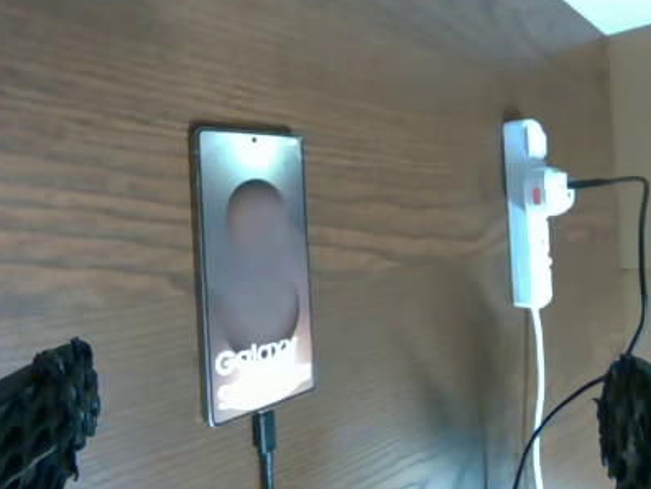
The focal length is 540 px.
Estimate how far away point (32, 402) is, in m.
0.081
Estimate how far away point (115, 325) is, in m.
0.257
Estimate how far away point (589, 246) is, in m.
0.793
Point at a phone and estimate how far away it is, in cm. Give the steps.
Pixel: (250, 195)
Opposite edges: (247, 130), (258, 408)
Size in pixels = √((258 - 247)² + (408 - 130)²) = 278 px
Actual size ≈ 16.0 cm
Depth = focal length · actual size / size in pixels = 540 · 16.0 / 278 = 31.1 cm
